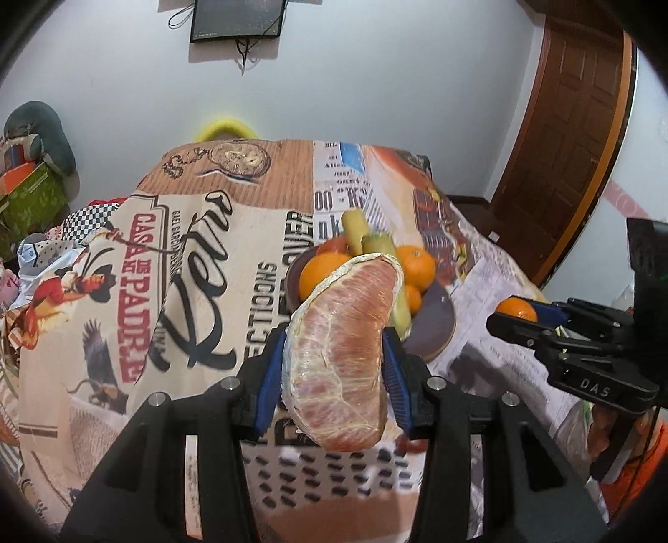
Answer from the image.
Point to a plate.
=> [434, 329]
Find the worktop and give the pixel.
=> [200, 267]
